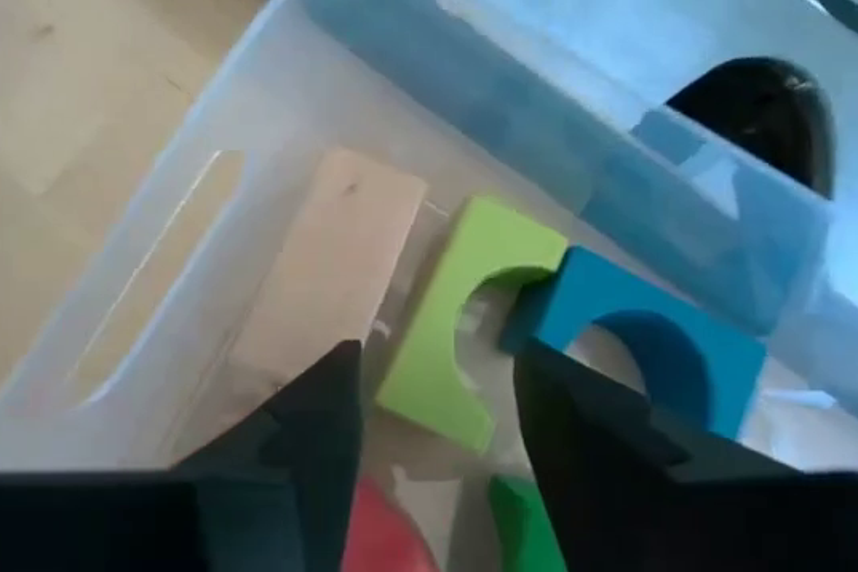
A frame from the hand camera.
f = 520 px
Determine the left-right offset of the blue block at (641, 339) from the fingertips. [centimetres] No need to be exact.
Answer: 6 centimetres to the right, more or less.
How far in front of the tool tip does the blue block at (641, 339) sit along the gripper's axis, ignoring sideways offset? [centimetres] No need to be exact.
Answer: About 4 centimetres, forward only.
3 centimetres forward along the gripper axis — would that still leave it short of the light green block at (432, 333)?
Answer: No
